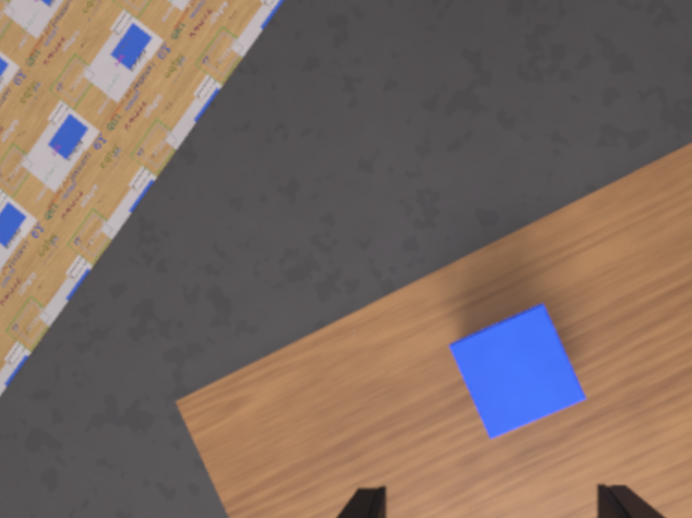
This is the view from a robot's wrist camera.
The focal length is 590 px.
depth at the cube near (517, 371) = 204mm
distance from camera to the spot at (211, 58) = 1351mm
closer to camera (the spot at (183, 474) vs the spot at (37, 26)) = The spot at (183, 474)
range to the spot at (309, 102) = 277mm
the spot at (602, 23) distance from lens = 244mm
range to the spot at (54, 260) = 1414mm
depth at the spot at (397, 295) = 257mm
